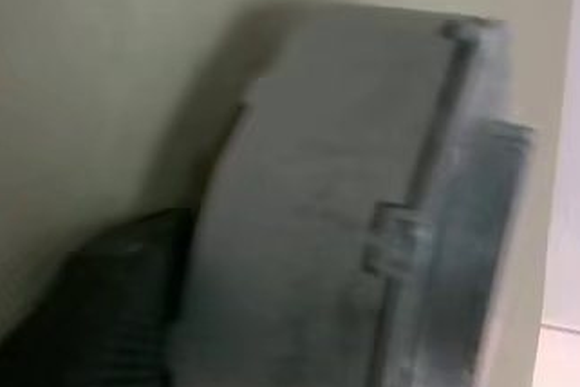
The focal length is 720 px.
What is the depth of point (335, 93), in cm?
9.7
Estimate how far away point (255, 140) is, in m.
0.093
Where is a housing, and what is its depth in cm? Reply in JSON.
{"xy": [353, 330], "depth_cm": 8.1}
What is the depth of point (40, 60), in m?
0.078
